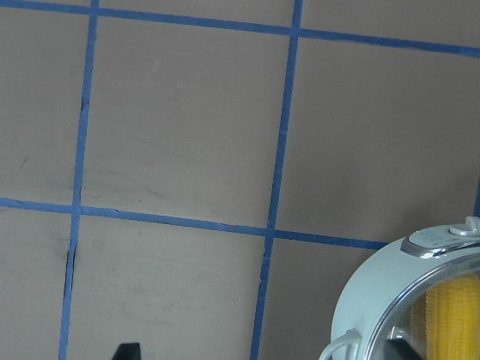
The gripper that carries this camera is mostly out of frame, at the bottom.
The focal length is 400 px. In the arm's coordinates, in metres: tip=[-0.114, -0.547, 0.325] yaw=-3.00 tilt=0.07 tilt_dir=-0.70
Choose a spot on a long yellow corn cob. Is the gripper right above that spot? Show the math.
Long yellow corn cob: at (453, 301)
Spot straight below the gripper: (250, 240)
Error right in the image ≈ 0.196 m
Error up in the image ≈ -0.048 m
Image right, in the arm's axes = (cos(yaw), sin(yaw)) = (cos(-3.00), sin(-3.00)) = (-0.990, -0.141)
Image up, in the arm's axes = (-sin(yaw), cos(yaw)) = (0.141, -0.990)
Move = error right × image right + error up × image up = 0.196 × (-0.990, -0.141) + (-0.048) × (0.141, -0.990) = (-0.201, 0.020) m
Goal = tip + move = (-0.114, -0.547) + (-0.201, 0.020) = (-0.315, -0.527) m
Distance to move = √((-0.201)² + 0.020²) = 0.202 m
Lined up (within 0.02 m)? 0.202 ≥ 0.02, so no
